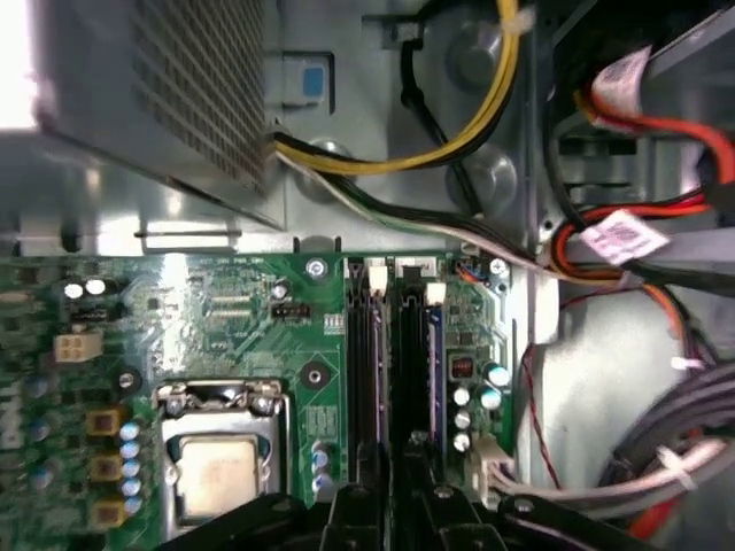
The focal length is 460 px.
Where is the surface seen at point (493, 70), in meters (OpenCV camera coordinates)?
(0.054, -0.090, 0.192)

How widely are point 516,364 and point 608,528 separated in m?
0.110

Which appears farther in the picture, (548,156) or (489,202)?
(489,202)

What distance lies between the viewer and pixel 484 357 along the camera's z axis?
184 millimetres

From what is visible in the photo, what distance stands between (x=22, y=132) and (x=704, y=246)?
0.393 ft

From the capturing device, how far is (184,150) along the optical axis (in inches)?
2.93

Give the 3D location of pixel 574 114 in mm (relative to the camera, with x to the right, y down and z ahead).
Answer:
(78, -63, 170)

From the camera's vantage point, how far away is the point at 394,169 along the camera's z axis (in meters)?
0.149

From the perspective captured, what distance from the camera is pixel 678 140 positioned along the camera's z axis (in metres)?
0.191

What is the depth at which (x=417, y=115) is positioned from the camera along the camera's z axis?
190mm

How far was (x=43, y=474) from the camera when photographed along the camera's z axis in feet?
0.591

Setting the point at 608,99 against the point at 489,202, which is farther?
the point at 489,202

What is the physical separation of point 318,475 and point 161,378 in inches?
2.90

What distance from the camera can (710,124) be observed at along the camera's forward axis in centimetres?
17.0

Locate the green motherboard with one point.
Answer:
(231, 321)

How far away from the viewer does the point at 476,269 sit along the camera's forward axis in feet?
0.589

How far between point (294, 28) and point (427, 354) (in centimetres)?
14.3

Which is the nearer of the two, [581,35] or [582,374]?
[581,35]
